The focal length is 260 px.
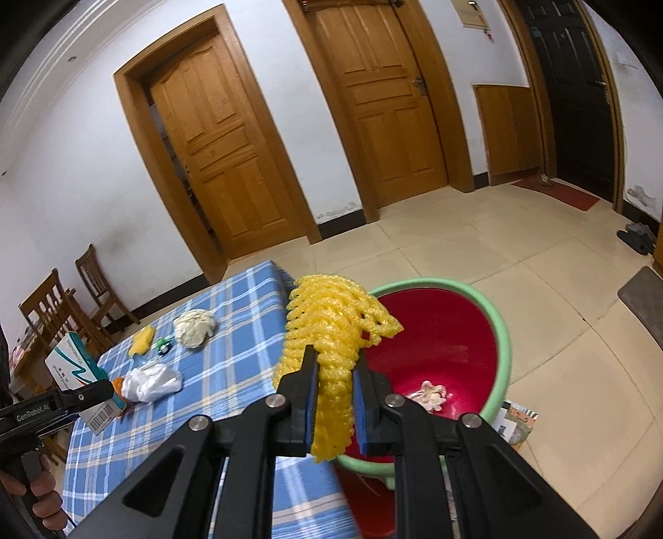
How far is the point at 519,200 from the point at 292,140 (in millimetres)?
1666

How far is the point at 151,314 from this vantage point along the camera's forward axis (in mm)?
1984

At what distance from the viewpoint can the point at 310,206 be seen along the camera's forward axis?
5.603 ft

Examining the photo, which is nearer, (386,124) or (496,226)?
(496,226)

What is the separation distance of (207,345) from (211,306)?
111 mm

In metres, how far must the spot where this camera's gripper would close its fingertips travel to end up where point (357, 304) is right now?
0.030

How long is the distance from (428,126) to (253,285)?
2041 mm

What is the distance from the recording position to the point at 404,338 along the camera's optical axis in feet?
1.230

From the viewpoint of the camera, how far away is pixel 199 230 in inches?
71.33

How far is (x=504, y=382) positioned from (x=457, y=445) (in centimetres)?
15.9

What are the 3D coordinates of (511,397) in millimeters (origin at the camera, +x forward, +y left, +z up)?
(569, -535, -327)

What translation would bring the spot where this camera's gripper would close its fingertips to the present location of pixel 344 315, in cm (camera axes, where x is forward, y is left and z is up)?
(-0.4, -0.5, 2.3)

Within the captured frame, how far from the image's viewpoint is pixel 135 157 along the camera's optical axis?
1.250 m

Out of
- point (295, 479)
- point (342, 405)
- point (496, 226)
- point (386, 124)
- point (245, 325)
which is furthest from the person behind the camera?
point (386, 124)

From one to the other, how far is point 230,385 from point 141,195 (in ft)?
6.338

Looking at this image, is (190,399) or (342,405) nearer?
(342,405)

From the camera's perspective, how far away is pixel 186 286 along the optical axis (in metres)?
1.908

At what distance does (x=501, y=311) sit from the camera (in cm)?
82.7

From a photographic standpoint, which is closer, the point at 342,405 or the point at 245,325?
the point at 342,405

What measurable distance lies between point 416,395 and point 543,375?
546mm

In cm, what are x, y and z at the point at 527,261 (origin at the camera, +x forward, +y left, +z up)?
(96.5, -94.8, 12.8)

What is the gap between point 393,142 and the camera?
1722 millimetres

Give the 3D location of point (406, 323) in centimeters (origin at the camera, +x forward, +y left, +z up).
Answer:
(35.9, -10.8, -5.2)

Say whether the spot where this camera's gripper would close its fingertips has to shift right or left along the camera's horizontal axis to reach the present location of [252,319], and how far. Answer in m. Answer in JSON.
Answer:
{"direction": "left", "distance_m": 0.114}

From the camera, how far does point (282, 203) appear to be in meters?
1.868

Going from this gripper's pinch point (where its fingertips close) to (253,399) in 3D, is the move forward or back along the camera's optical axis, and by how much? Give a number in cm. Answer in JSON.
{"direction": "forward", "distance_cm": 10.4}

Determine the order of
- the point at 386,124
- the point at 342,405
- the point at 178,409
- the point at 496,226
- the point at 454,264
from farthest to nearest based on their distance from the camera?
the point at 386,124, the point at 496,226, the point at 454,264, the point at 178,409, the point at 342,405
